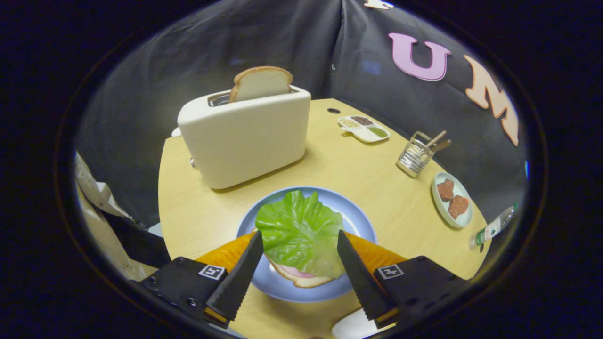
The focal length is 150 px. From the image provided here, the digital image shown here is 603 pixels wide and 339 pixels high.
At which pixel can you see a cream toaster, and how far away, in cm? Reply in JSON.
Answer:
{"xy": [242, 136], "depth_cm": 19.5}

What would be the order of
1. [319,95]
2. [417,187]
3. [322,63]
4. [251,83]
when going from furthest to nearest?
1. [319,95]
2. [322,63]
3. [417,187]
4. [251,83]

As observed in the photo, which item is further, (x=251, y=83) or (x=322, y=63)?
(x=322, y=63)

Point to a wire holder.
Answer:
(415,157)

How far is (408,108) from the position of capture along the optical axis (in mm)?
513

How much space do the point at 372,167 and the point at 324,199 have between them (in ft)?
0.607

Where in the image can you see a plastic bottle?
[492, 227]

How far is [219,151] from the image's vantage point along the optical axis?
0.191 metres

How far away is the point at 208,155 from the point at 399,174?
1.365 ft

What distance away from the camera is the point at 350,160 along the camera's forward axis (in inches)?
14.35

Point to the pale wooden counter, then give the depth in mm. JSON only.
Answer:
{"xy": [358, 174], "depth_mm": 337}

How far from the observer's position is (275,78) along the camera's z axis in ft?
0.560

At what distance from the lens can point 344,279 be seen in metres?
0.165

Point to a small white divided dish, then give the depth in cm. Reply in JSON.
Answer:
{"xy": [363, 128], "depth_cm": 45.4}

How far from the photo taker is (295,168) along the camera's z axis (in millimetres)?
326

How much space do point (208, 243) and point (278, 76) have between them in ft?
1.024

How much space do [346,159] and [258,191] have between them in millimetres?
221

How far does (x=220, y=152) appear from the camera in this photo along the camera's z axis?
0.193m

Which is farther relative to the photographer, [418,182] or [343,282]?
[418,182]

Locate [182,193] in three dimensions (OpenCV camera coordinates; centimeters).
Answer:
(-25.7, 4.3, 24.4)

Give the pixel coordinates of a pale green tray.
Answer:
(451,199)

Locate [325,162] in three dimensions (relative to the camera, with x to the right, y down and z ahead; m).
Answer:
(0.045, -0.034, 0.350)

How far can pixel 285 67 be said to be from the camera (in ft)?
1.859
